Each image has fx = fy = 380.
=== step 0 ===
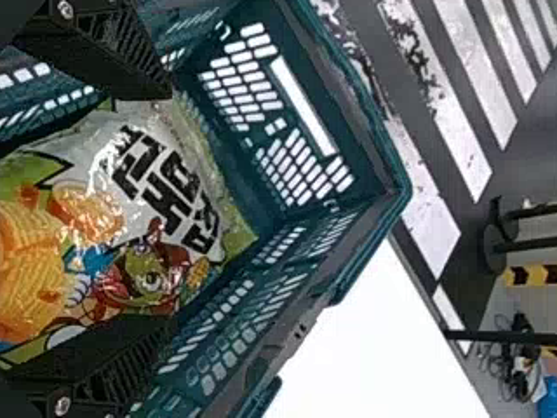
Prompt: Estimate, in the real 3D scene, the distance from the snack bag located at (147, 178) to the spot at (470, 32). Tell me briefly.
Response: 3.221 m or so.

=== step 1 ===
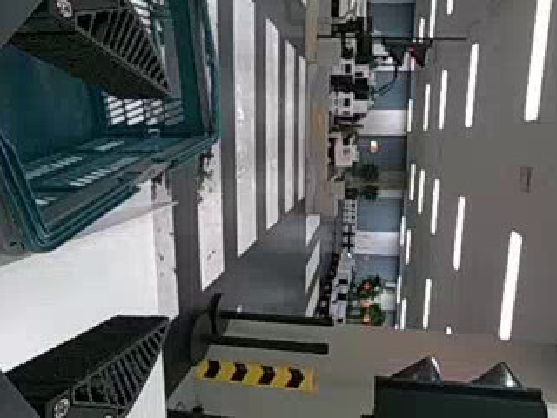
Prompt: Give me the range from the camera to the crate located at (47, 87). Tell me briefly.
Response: The crate located at (47, 87) sits about 0.426 m away.

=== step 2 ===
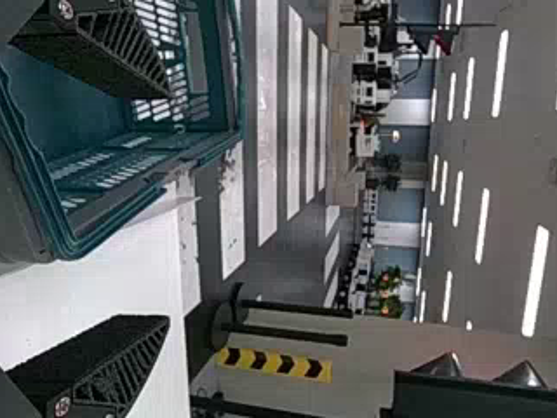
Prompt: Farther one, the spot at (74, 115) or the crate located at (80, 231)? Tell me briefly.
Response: Farther: the spot at (74, 115)

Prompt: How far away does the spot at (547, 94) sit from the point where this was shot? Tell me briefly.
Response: About 3.717 m.

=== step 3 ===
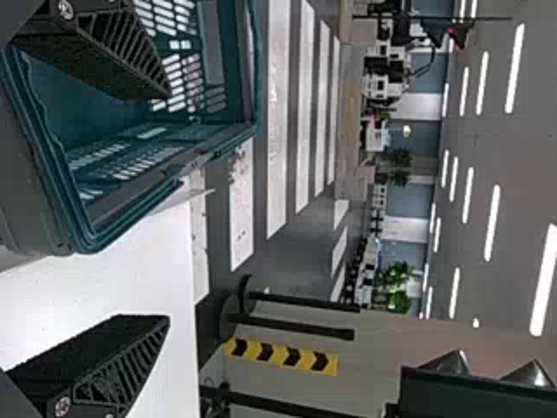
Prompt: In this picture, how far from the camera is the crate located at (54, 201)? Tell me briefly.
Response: About 0.209 m from the camera.

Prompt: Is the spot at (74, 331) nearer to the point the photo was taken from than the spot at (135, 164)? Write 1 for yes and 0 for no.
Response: 0

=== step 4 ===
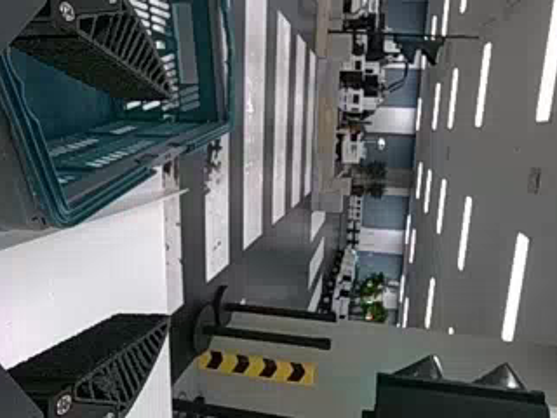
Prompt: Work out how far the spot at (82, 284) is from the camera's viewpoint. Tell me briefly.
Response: About 0.477 m.

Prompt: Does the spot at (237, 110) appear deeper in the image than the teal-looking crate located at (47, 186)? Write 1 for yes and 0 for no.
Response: 1

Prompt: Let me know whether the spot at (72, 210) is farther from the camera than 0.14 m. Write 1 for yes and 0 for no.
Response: 1

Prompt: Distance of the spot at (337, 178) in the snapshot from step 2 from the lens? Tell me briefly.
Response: 6.878 m or so.

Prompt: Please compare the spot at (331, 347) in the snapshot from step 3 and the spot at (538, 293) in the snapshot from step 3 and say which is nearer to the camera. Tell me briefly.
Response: The nearer one is the spot at (331, 347) in the snapshot from step 3.

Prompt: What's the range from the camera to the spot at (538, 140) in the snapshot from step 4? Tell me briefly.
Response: I'd estimate 3.534 m.

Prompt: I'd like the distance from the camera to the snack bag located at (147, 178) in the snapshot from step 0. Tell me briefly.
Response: Depth: 0.273 m.

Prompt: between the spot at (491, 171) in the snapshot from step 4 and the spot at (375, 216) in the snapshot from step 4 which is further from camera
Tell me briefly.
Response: That's the spot at (375, 216) in the snapshot from step 4.

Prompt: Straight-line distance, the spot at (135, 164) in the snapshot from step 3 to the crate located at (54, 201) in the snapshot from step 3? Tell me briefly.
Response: Close to 0.139 m.

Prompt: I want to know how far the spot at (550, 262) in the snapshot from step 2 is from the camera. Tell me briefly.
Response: Maybe 3.413 m.

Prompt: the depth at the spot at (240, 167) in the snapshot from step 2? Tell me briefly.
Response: About 2.839 m.

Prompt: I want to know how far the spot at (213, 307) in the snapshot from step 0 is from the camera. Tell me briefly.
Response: 0.313 m or so.

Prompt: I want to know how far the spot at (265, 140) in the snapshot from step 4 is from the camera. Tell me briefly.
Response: Depth: 3.740 m.

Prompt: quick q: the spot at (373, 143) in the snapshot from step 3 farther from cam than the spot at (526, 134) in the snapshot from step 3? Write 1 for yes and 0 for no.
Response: 1

